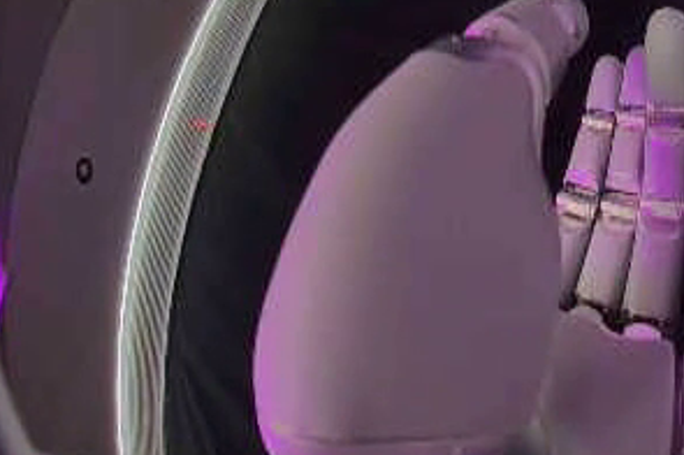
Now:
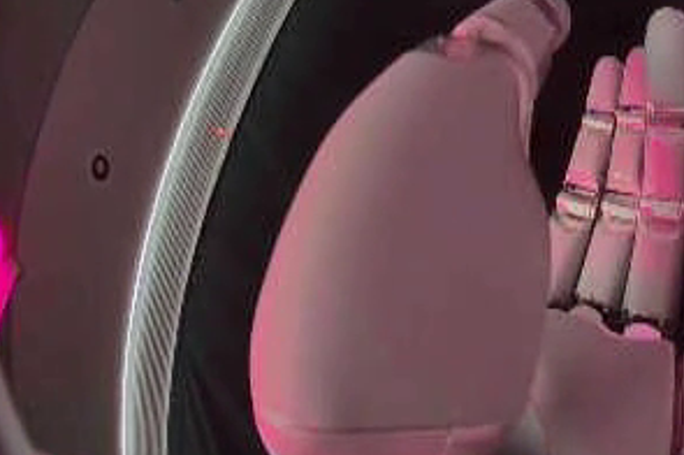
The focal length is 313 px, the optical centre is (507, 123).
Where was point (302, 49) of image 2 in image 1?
[282, 36]
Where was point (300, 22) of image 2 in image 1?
[279, 8]
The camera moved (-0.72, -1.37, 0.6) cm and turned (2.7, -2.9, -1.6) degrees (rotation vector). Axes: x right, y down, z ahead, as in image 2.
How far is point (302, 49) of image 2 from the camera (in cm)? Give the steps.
Match in image 1: (282, 36)
Lens distortion: too large to triangulate
Estimated depth ~ 100.6 cm
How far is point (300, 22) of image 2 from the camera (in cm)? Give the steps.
Match in image 1: (279, 8)
Lens distortion: too large to triangulate
Estimated depth ~ 108.7 cm
